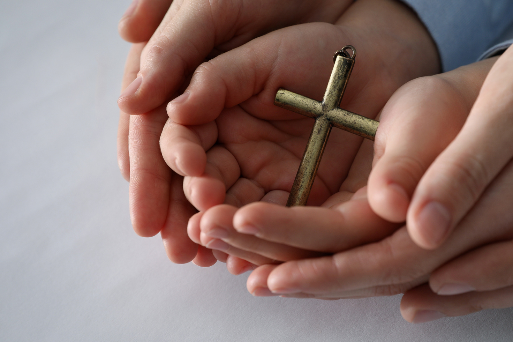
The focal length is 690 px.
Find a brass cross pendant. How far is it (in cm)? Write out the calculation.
Pixel: (324, 123)
Opposite edges: (295, 204), (349, 45)
Size in the image = √((349 - 295)² + (204 - 45)²) = 168 px
Actual size ≈ 6.5 cm
Distance = focal length · actual size / size in the image = 690 · 6.5 / 168 = 26.7 cm
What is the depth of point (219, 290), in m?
0.280
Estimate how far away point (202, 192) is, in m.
0.236
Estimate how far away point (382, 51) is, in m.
0.315
